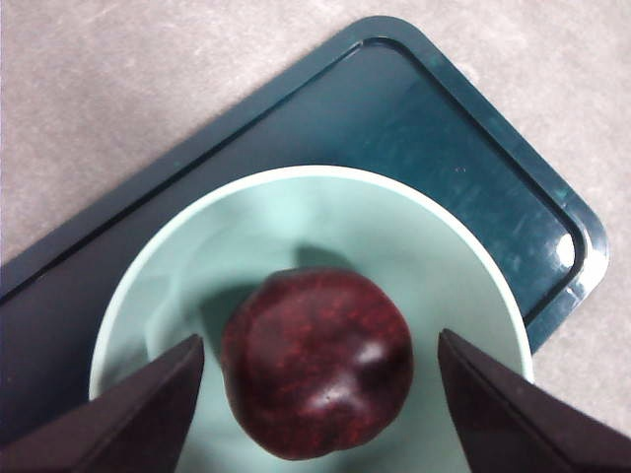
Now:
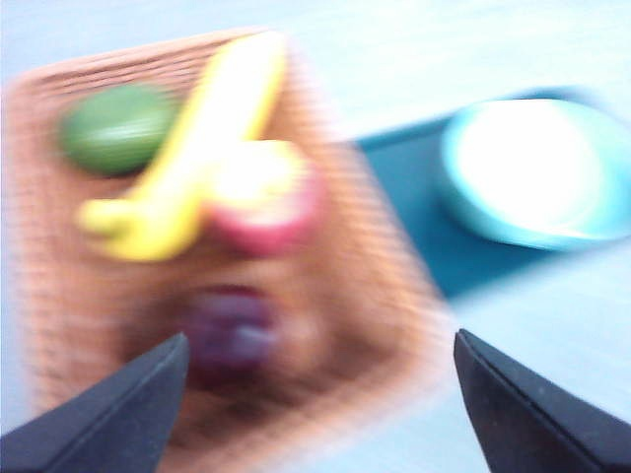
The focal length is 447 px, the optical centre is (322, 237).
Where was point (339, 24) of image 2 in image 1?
out of view
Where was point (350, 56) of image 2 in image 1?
out of view
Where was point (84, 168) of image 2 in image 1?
out of view
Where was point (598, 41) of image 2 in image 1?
out of view
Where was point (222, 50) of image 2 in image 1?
out of view
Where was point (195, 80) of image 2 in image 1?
out of view
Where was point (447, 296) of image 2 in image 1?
out of view
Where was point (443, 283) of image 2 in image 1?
out of view
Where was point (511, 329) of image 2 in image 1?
out of view
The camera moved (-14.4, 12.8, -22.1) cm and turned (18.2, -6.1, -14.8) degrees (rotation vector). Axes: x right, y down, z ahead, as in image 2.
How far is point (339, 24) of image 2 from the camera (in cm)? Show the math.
In image 1: out of view, so can't triangulate
Estimated depth ≈ 47.9 cm
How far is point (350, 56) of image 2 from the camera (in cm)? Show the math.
In image 1: out of view, so can't triangulate
Estimated depth ≈ 45.6 cm
